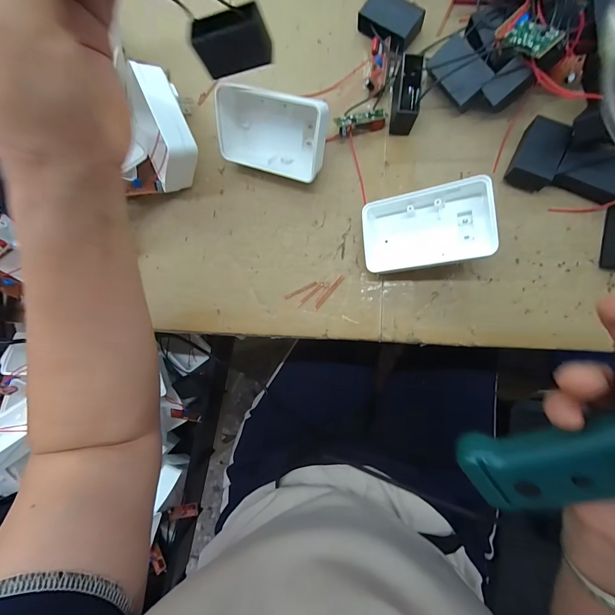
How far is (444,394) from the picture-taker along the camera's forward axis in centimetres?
41.8

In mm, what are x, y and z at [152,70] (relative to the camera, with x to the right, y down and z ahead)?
(-126, -193, 254)

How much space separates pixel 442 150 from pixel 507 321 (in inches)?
6.04

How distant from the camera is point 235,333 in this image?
0.28 meters

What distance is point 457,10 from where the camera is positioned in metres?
0.27

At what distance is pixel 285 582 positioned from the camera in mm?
195

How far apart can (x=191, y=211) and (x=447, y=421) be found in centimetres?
39.6

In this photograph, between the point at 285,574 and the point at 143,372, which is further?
the point at 143,372

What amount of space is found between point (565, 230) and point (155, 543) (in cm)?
62.1

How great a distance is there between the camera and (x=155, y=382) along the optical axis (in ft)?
0.83

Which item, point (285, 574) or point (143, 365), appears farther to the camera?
point (143, 365)

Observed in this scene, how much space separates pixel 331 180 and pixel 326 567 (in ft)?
0.96

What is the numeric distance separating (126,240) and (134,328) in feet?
0.20

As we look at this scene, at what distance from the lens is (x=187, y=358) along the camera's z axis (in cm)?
47.8

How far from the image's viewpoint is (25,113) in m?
0.12

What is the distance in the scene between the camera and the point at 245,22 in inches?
7.49

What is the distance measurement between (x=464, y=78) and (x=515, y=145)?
0.07 metres

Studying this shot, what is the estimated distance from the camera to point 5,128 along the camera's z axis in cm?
12.8

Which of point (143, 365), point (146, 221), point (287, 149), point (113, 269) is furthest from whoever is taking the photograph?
point (146, 221)

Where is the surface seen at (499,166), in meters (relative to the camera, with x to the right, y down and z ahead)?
(0.158, -0.116, 0.256)

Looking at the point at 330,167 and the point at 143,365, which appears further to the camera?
the point at 330,167

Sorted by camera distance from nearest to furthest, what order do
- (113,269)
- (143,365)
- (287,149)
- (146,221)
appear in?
(113,269) → (143,365) → (287,149) → (146,221)

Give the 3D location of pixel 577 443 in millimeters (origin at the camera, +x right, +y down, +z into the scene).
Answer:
(132, 66, 152)
